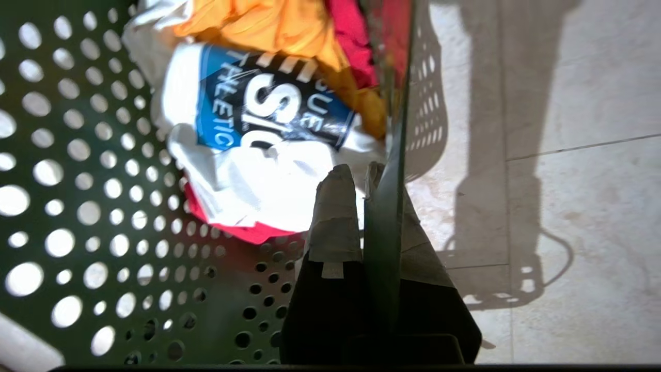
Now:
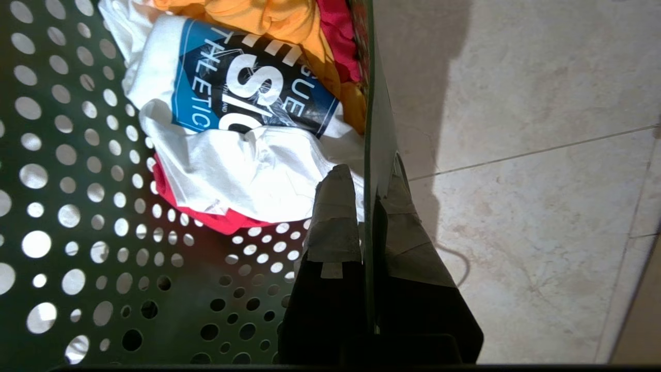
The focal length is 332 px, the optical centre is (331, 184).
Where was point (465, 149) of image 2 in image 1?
[600, 123]
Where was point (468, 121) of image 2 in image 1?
[613, 88]
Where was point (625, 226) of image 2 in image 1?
out of view
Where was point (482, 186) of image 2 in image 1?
[613, 168]
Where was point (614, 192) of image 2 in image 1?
out of view
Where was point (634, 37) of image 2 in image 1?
out of view
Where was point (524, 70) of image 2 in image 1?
out of view
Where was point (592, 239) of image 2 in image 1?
out of view
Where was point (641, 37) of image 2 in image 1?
out of view
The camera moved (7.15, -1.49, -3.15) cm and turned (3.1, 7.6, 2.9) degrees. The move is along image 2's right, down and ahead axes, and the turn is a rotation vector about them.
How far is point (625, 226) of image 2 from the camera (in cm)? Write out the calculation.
Match in image 1: out of view, so can't triangulate
Depth by eye ≈ 52.0 cm
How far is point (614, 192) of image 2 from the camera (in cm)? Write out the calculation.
Match in image 1: out of view, so can't triangulate
Depth by eye ≈ 48.4 cm
